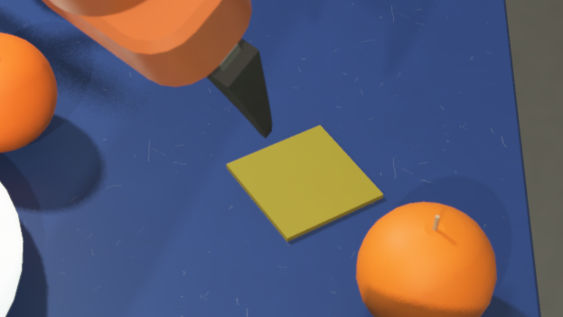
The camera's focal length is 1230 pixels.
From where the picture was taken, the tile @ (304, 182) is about 775 mm away.
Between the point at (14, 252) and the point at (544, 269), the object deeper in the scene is the point at (544, 269).
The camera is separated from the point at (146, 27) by 418 mm.
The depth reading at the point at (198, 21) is 417 mm.
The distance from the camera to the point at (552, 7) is 2444 mm.
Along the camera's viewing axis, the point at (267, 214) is 756 mm out.
